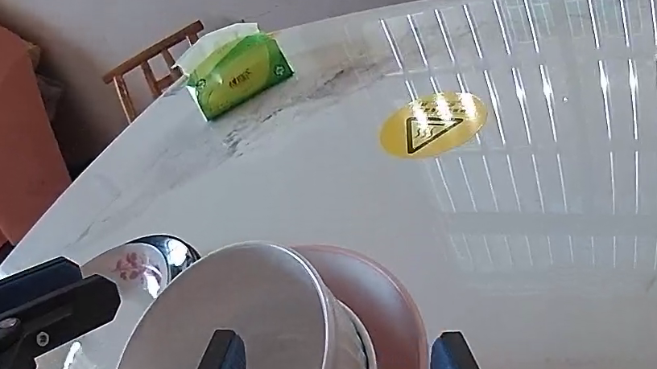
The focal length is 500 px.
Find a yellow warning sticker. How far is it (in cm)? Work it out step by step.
Position in the image: (432, 125)
Edge pixels: (381, 143), (484, 106)
Size in the image = sqrt((484 - 381)**2 + (143 - 106)**2) = 109 px
Actual size ~ 9.8 cm
Depth = focal length * actual size / size in the image = 500 * 9.8 / 109 = 45.0 cm
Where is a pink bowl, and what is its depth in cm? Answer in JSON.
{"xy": [378, 300], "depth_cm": 19.6}
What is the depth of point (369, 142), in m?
0.443
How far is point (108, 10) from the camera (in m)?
1.737
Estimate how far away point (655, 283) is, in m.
0.224
